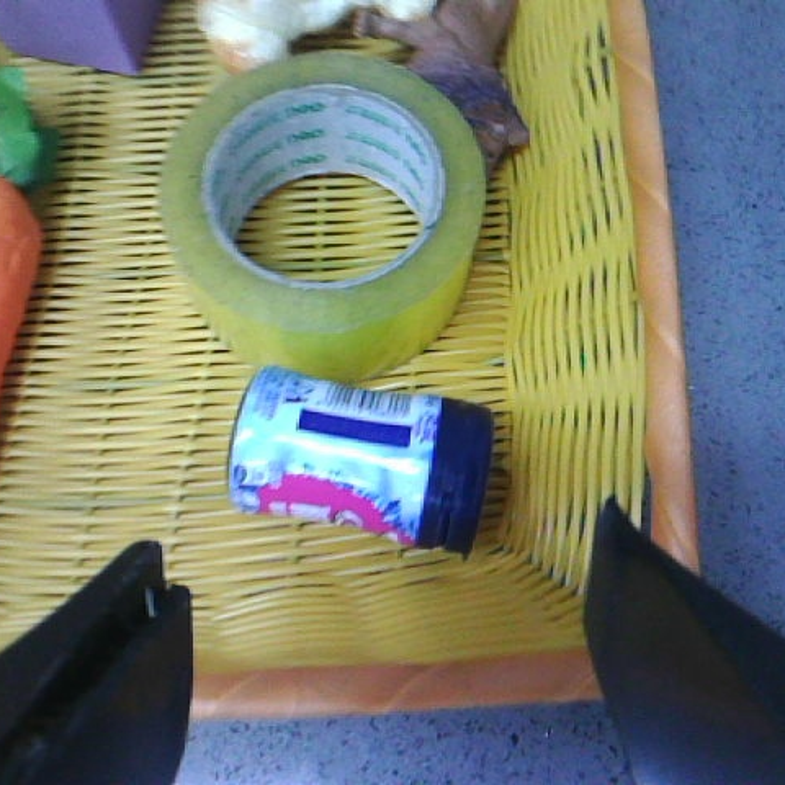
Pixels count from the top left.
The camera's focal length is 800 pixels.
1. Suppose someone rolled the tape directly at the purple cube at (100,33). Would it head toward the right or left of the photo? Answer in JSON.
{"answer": "left"}
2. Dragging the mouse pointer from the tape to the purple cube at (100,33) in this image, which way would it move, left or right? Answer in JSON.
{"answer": "left"}
